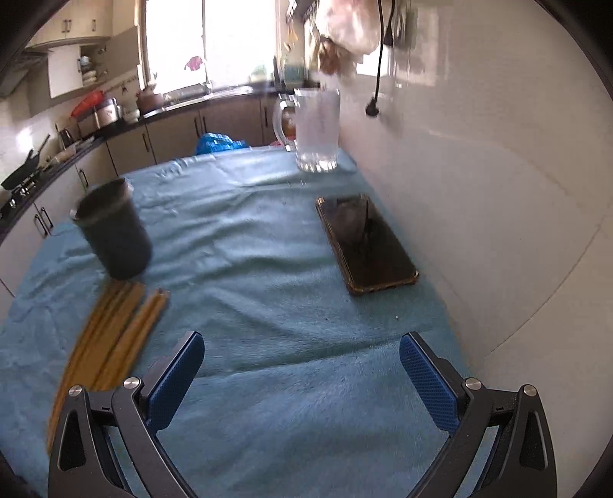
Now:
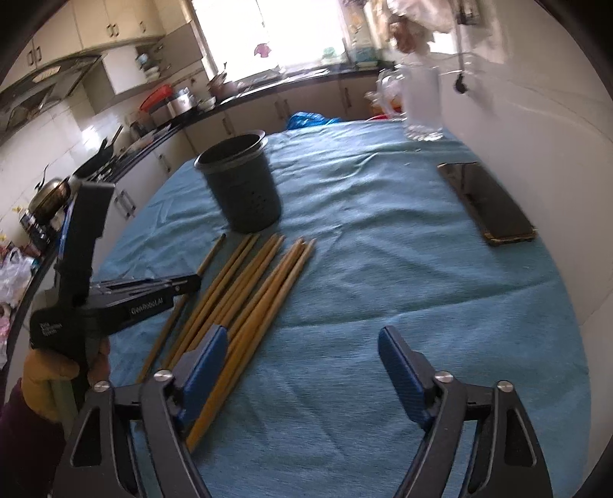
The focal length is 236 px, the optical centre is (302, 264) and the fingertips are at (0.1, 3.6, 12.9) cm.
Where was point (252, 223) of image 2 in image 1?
[122, 270]
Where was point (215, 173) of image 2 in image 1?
[85, 226]
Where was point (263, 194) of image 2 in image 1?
[128, 243]
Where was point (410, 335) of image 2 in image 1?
[242, 396]
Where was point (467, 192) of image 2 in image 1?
[341, 232]
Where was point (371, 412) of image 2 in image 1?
[206, 463]
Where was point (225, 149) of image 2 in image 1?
[93, 201]
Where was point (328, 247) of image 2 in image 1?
[179, 300]
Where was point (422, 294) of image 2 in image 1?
[260, 353]
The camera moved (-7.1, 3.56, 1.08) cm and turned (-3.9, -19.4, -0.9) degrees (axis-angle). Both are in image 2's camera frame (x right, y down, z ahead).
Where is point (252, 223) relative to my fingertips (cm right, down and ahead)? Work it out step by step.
Same point in image 1: (122, 270)
Lens distortion: too large to triangulate
Estimated depth ≈ 26.6 cm
Right of the camera ≈ -5.8 cm
Down from the camera ≈ -4.8 cm
From the fingertips = (right, down, depth) − fingertips = (-5.8, -4.8, 26.6) − (0.1, 3.6, 12.9) = (-5.9, -8.4, 13.7) cm
Between the fingers? no
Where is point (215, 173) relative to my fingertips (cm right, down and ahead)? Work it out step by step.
Same point in image 1: (85, 226)
Lens distortion: noticeable, but triangulation still works here
With the camera's turn undone = (85, 226) rotated by (3.9, 19.4, 0.9) degrees = (200, 216)
Parallax in y = 216 − 173 = 43 px
Pixels from centre = 216 − 264 = -48 px
Depth = (focal length × move down − pixels from centre × move ahead) / parallax = (236 × 3.56 − (-48) × 1.08) / 43 = (840.16 − (-51.84)) / 43 = 892 / 43 = 20.7 cm
Right of the camera ≈ -8.4 cm
Down from the camera ≈ -8.9 cm
From the fingertips = (right, down, depth) − fingertips = (-8.4, -8.9, 20.7) − (0.1, 3.6, 12.9) = (-8.5, -12.5, 7.8) cm
Between the fingers? no
